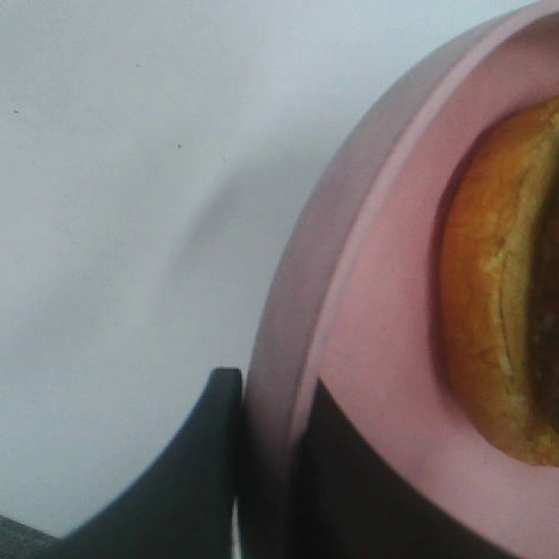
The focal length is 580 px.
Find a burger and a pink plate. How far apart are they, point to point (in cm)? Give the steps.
Burger: pixel (535, 227), depth ≈ 13.1 cm
Pink plate: pixel (348, 319), depth ≈ 12.9 cm
Gap across the image ≈ 4.7 cm
Depth gap = 13.1 - 12.9 = 0.2 cm
Distance = √(gap across the image² + depth gap²) = √(4.7² + 0.2²) = 4.7 cm
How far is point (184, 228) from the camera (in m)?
0.258
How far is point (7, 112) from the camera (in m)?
0.212
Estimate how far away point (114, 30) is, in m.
0.233
